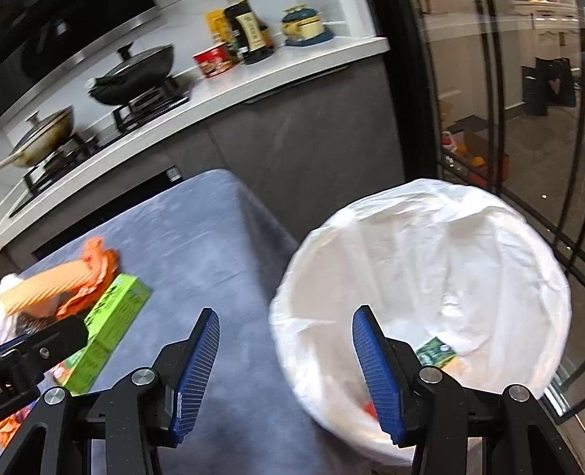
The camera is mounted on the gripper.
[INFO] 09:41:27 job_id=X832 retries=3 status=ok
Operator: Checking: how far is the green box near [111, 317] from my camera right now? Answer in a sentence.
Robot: Relative to the camera, the green box near [111, 317] sits at a depth of 28.3 centimeters.
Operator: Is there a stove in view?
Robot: Yes, there is a stove with pans on it on the counter.
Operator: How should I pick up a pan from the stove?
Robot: Grip it by its handle and keep it level, in case it is hot or has something in it.
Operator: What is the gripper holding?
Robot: Nothing
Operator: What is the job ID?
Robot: The job ID is X832.
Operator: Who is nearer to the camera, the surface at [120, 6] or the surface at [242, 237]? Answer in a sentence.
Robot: When the surface at [120, 6] and the surface at [242, 237] are compared by distance to the camera, the closer is the surface at [242, 237].
